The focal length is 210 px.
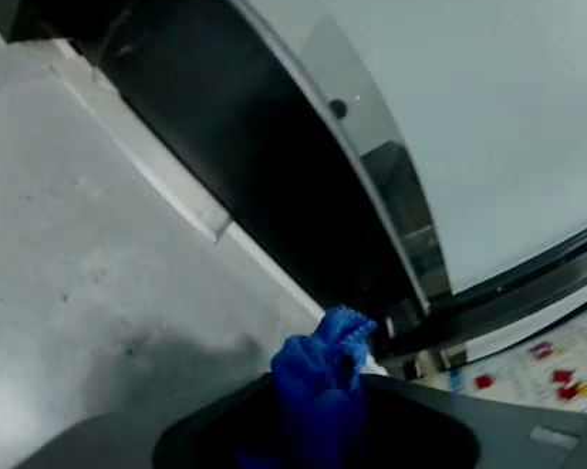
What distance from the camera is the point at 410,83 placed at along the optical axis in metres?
0.182

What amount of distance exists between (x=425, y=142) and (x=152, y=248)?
0.953 ft

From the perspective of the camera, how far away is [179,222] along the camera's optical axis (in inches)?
8.18

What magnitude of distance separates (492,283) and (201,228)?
45.7 centimetres

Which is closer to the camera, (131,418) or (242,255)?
(131,418)

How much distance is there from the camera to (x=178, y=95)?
0.664ft

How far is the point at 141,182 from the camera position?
0.625 feet

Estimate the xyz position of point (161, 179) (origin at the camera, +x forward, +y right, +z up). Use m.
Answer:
(0.210, -0.137, 0.060)

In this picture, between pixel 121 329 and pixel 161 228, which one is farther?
pixel 161 228

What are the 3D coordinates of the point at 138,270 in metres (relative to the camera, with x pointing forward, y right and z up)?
(0.151, -0.123, -0.024)

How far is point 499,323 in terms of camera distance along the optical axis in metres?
0.218

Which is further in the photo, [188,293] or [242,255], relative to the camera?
[242,255]

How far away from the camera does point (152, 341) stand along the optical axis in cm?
13.2

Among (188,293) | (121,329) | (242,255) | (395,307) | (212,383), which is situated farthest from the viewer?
(395,307)

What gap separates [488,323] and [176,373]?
0.391 metres

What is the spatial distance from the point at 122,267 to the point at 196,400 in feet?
0.383

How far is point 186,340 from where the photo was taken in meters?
0.153

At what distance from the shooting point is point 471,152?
203 mm

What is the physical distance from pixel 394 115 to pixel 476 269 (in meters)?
0.279

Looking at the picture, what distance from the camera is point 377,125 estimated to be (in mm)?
211

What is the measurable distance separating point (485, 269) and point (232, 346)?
399mm

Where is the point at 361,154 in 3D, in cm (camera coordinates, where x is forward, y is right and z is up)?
(23.0, 7.4, 9.1)

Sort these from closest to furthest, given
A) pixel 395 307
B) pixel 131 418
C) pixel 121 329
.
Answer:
1. pixel 131 418
2. pixel 121 329
3. pixel 395 307
